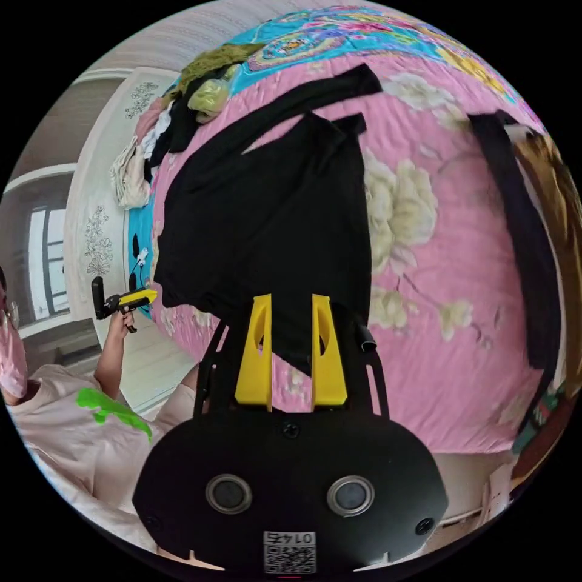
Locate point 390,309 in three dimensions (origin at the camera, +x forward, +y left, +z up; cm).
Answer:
(19.0, -12.3, -1.6)

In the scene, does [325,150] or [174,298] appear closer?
[325,150]

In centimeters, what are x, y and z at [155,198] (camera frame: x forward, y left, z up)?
(47.5, 54.3, 38.9)

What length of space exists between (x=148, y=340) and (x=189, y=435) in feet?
4.867

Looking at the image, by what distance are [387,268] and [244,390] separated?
0.645 feet

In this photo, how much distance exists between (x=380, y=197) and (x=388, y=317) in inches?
5.97

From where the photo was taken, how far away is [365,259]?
0.195 metres

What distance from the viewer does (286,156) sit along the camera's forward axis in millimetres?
206

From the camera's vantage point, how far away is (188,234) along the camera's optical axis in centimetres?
33.8

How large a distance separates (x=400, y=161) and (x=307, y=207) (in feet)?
0.472

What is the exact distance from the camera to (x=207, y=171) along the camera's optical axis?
0.913 feet

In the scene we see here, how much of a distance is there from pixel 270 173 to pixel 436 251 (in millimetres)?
260

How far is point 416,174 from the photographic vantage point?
14.1 cm

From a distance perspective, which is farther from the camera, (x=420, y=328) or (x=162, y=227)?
(x=162, y=227)

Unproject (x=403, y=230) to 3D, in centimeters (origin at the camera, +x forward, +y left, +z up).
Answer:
(16.8, -13.3, 7.8)

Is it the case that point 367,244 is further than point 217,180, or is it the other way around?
point 217,180

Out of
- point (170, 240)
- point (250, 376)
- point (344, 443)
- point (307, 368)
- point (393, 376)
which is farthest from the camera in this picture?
point (170, 240)

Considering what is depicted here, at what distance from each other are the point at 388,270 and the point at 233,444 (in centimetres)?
21.3

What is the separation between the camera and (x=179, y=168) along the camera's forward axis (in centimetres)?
36.1

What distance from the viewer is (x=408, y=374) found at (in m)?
0.186

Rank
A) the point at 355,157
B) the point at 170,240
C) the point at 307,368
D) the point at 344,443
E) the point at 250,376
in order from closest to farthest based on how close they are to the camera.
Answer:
the point at 344,443 < the point at 250,376 < the point at 355,157 < the point at 307,368 < the point at 170,240

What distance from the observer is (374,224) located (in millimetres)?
185

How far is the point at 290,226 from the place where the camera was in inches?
9.37
